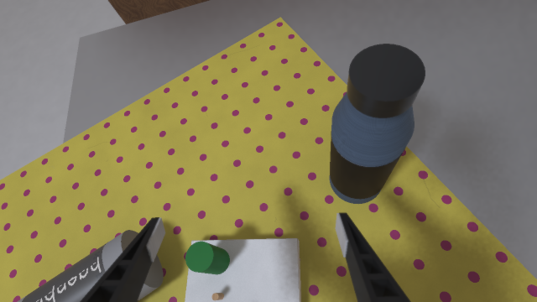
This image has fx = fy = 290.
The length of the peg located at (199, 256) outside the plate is 3.6 centimeters.
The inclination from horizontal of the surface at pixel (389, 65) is 0°.
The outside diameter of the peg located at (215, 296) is 0.5 centimeters.
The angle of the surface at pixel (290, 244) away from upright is 90°.
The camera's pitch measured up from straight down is 27°.
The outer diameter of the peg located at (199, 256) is 1.9 centimeters.
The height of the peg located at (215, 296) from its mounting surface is 1.2 centimeters.
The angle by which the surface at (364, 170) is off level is 90°.
